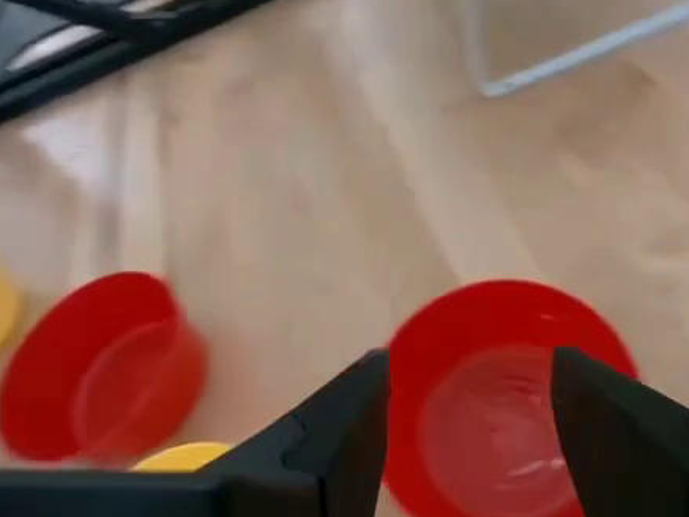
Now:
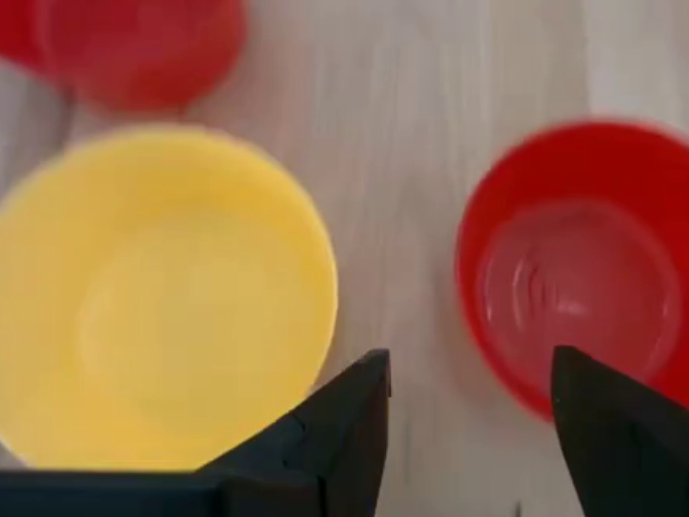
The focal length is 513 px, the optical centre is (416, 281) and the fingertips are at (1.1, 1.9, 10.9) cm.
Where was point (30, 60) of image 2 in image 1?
[73, 452]
